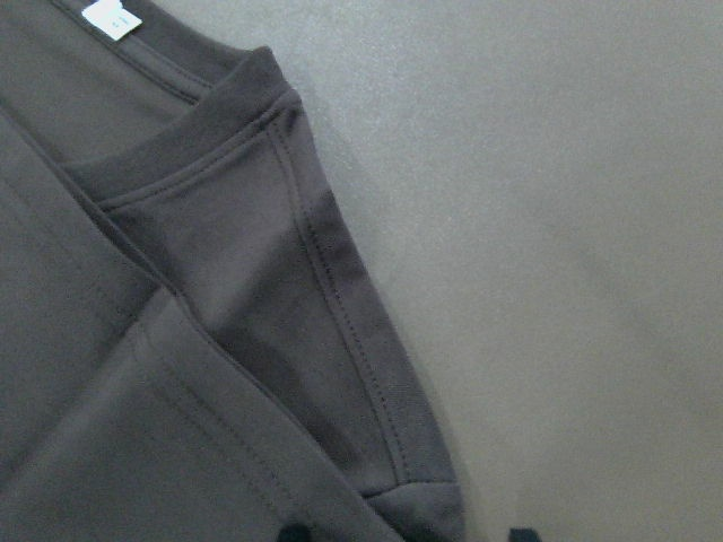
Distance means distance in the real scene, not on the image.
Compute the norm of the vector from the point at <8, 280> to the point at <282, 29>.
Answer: approx. 126 millimeters
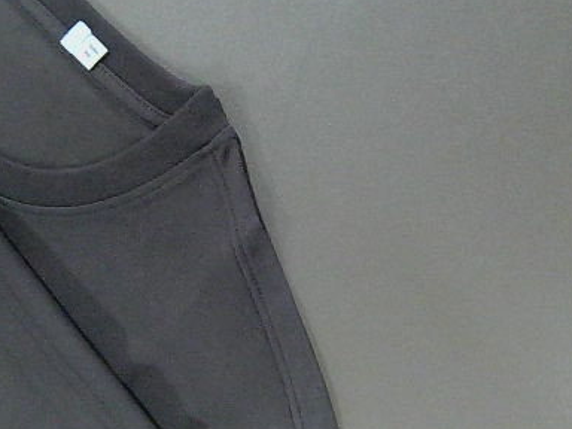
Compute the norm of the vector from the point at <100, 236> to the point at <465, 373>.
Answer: approx. 163 millimeters
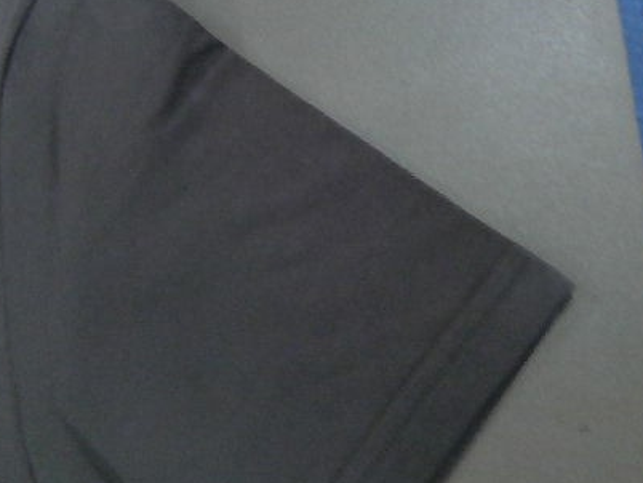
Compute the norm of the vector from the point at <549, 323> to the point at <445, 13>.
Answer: approx. 106 millimeters
